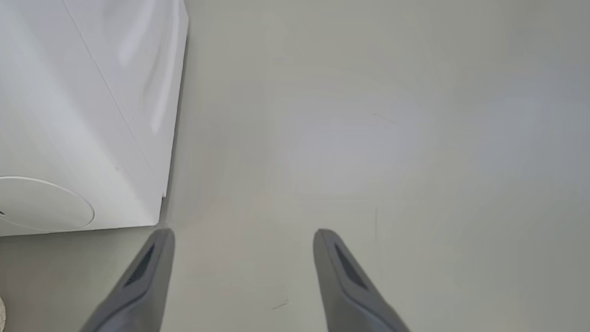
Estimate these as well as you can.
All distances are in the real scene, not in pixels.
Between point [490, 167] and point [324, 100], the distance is 204 millimetres.
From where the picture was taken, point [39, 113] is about 215 millimetres away.
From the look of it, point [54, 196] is 294 millimetres from the camera.
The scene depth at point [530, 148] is 431 millimetres.
